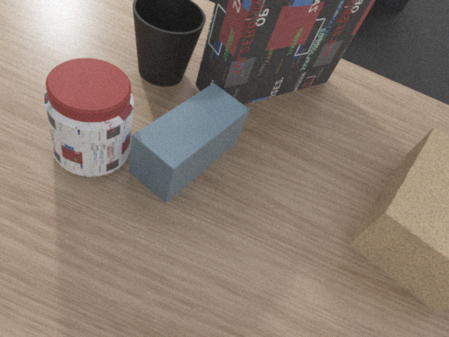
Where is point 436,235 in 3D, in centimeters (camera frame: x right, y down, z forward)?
(20.3, 6.4, 35.9)

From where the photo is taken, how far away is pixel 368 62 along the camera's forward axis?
75.36 inches

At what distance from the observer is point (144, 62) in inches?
18.34

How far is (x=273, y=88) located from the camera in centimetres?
51.9

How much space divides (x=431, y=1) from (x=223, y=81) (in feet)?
9.25

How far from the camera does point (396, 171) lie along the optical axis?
479 millimetres

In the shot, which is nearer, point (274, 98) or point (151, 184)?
point (151, 184)

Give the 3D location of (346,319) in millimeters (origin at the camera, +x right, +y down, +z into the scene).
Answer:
(118, 146, 362)

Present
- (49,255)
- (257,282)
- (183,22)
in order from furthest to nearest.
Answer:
(183,22) → (257,282) → (49,255)

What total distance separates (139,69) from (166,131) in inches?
6.50

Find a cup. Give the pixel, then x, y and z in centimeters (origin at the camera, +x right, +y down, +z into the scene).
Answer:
(164, 46), at (-6.9, -14.1, 43.2)

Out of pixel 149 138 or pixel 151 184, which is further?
pixel 151 184

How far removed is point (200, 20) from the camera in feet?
1.50

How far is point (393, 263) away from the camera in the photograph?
1.278 ft

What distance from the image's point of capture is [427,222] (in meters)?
0.37

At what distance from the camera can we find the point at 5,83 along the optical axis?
430 mm

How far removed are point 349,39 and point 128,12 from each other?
1.087 feet

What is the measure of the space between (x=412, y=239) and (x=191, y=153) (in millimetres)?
227
